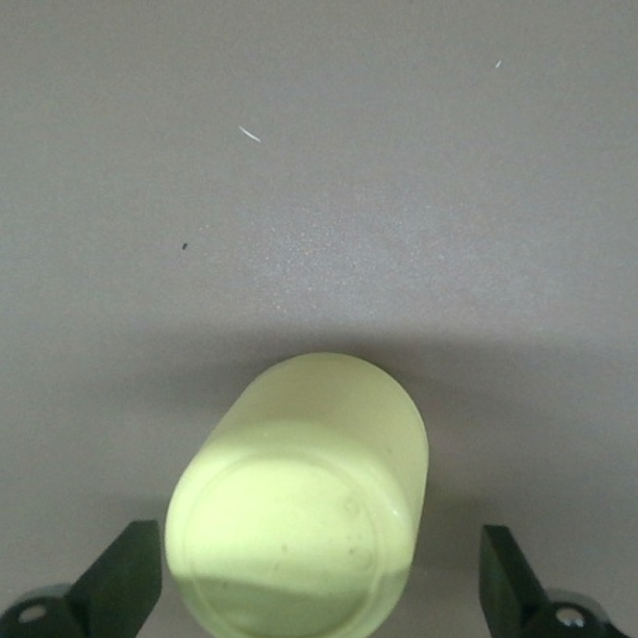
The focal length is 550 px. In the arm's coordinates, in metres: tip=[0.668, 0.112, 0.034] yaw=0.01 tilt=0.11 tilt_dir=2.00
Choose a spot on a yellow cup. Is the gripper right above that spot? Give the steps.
Yellow cup: pixel (293, 517)
Where the gripper would land: (325, 538)
Offset right in the image ≈ -0.002 m
Offset up in the image ≈ 0.022 m
Image right, in the arm's axes = (cos(yaw), sin(yaw)) = (cos(0.01), sin(0.01)) = (1.000, 0.010)
Image up, in the arm's axes = (-sin(yaw), cos(yaw)) = (-0.010, 1.000)
Move = offset right × image right + offset up × image up = -0.002 × (1.000, 0.010) + 0.022 × (-0.010, 1.000) = (-0.002, 0.022) m
Goal = tip + move = (0.668, 0.112) + (-0.002, 0.022) = (0.666, 0.134) m
Length of the move = √((-0.002)² + 0.022²) = 0.022 m
Lined up (within 0.02 m)? 0.022 ≥ 0.02, so no
